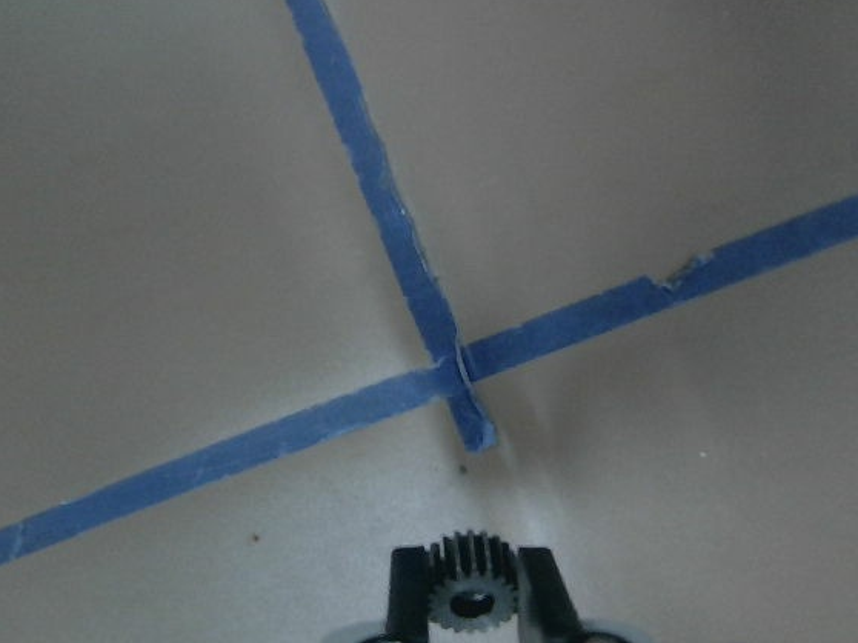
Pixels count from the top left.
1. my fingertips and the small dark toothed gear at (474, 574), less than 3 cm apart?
Yes.
